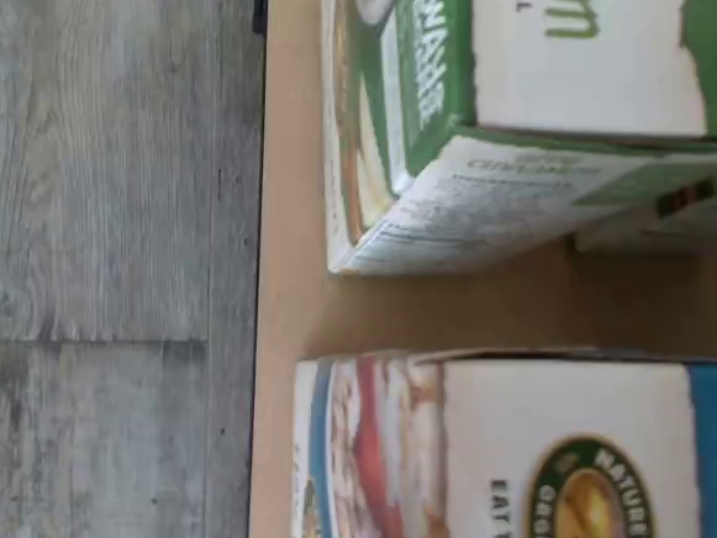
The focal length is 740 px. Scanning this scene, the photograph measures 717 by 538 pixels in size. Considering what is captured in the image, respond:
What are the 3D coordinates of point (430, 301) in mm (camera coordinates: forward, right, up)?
(323, 31, -14)

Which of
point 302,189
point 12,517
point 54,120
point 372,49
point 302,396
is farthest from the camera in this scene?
point 54,120

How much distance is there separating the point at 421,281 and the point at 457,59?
0.203 m

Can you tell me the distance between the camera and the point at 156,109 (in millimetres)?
406

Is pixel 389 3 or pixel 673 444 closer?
pixel 673 444

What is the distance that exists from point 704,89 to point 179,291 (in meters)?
0.307

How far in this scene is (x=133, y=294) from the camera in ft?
1.277

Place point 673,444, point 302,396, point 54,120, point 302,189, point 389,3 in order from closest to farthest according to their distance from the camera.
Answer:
point 673,444 < point 389,3 < point 302,396 < point 302,189 < point 54,120

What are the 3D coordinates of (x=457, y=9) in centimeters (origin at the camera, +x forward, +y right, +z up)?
(12.7, 1.7, 4.3)

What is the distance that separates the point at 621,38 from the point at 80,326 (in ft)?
1.060

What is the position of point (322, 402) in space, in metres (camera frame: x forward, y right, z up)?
(0.215, -0.010, -0.039)

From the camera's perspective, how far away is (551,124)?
0.126 meters

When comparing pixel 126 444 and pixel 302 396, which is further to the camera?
pixel 126 444

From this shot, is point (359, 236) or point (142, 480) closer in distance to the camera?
point (359, 236)

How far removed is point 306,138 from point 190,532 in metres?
0.205

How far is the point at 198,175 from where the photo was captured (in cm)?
40.3

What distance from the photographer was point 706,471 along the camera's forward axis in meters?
0.119

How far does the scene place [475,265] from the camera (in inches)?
11.61

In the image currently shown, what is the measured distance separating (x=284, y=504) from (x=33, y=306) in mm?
173

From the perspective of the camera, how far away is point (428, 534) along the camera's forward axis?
11.4cm

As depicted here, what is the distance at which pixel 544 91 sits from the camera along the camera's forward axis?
12.6 cm

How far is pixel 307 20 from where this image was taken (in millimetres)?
338

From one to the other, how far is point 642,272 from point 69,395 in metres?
0.284
